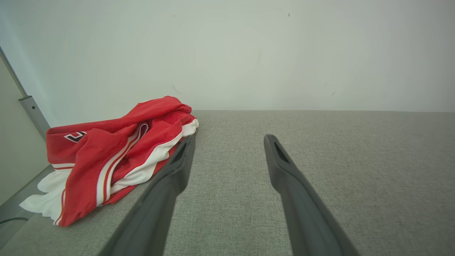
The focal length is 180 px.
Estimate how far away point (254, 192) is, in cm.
22.7
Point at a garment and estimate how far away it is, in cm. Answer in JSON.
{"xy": [108, 154], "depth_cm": 24.0}
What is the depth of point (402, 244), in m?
0.163
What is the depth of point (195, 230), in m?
0.195
